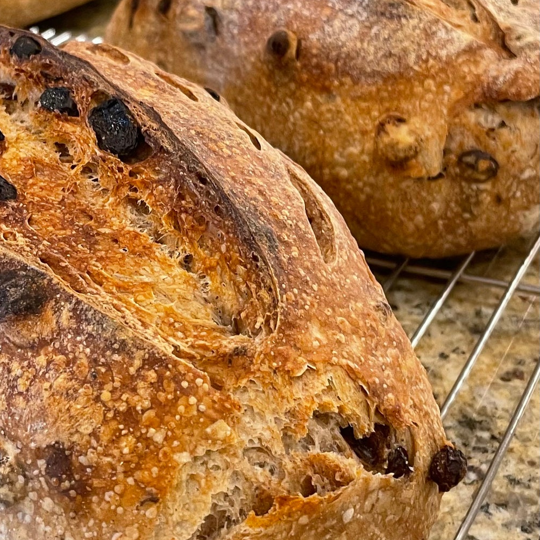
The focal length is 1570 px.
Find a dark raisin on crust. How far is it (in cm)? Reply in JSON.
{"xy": [15, 293], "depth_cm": 43.7}
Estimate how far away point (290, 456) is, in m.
0.426
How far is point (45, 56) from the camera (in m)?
0.513
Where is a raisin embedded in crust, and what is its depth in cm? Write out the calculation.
Location: (115, 127)
Edges: (101, 102), (130, 154)
Apparent size = √((130 − 101)² + (154 − 102)²) = 60 px
Real size ≈ 1.8 cm
Distance from the camera = focal length × real size ÷ apparent size = 1570 × 1.8 ÷ 60 = 47.1 cm
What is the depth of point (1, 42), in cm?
52.2
